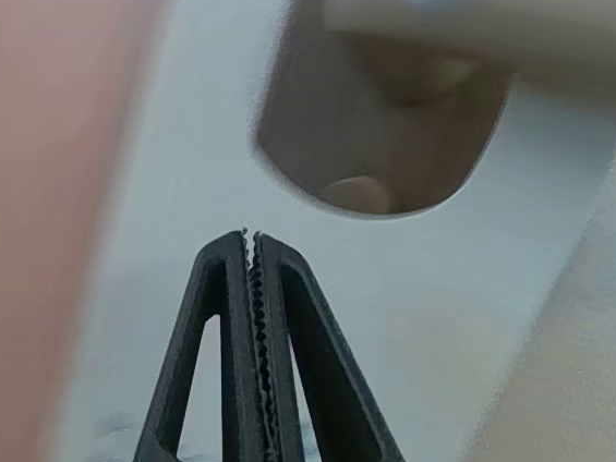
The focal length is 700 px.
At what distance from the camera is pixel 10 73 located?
25.5 cm

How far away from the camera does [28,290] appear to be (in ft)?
0.872

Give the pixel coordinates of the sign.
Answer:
(406, 257)

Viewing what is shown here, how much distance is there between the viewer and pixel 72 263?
0.257m

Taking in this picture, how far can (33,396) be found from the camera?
0.906ft

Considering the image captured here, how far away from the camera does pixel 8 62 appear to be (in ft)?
0.835

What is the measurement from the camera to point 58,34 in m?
0.246

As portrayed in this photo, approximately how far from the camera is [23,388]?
0.276 meters

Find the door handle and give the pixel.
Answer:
(579, 36)

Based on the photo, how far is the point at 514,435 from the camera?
7.25 inches
